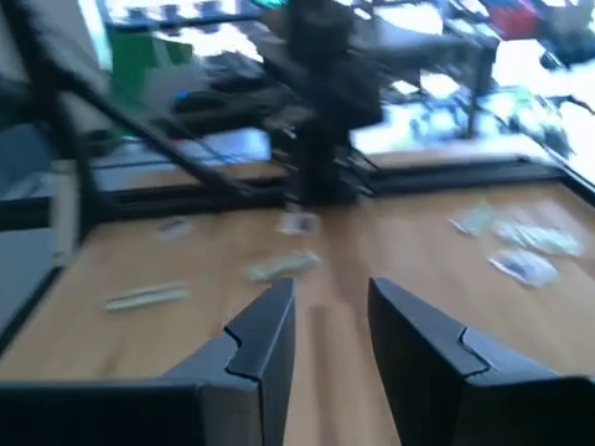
Q1. What is the depth value of the spot at <268, 373> in m?
A1. 0.062

Q2. how far away is the spot at <268, 373> from the spot at <197, 170>
I need it in m.
A2. 0.570

Q3. The spot at <31, 166> and the spot at <65, 285>: which one is nearer to the camera?
A3. spot at <65, 285>

Q4. How far is the spot at <74, 314> from me, looking through this camera in m?
A4. 0.455

Q5. How far is the spot at <197, 170> from where the picture was taken in m?
A5. 0.603

Q6. Say the depth of the spot at <81, 129>. I need it in m.
A6. 0.571

Q7. Tell me the distance from the camera to the spot at <236, 211>. I need it in m.
A7. 0.630

